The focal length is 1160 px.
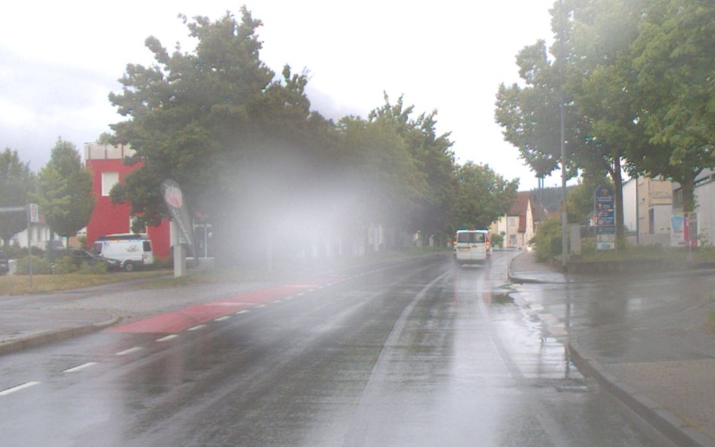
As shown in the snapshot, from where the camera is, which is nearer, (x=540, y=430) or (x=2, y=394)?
(x=540, y=430)

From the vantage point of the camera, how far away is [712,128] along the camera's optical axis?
16.1m

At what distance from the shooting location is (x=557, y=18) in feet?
145

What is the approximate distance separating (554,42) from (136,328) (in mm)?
29104

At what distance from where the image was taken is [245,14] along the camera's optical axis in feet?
144

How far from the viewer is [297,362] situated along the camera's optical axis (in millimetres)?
41492

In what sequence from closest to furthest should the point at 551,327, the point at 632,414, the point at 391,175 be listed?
the point at 632,414 < the point at 551,327 < the point at 391,175

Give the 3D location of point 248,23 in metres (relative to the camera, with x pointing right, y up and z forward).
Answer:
(-4.06, 7.14, 44.00)

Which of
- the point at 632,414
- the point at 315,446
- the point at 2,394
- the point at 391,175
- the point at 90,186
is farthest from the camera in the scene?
the point at 90,186

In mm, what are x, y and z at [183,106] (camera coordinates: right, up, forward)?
(-6241, 4039, 42515)

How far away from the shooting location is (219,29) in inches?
1740

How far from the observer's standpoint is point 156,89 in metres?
42.4

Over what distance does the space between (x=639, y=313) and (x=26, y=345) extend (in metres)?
11.2

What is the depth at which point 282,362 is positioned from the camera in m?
41.7

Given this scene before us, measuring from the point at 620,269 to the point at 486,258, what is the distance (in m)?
19.9

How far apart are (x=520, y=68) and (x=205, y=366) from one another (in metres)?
15.6

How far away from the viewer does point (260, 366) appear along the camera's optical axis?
41.3 metres

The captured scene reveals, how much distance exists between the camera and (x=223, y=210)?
1688 inches

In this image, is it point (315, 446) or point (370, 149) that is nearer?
point (315, 446)

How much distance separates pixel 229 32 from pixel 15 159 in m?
24.4

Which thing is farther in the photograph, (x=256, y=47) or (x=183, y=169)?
(x=256, y=47)

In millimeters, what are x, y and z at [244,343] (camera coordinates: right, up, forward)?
(-4004, -4089, 41806)

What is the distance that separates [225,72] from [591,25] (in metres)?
13.6
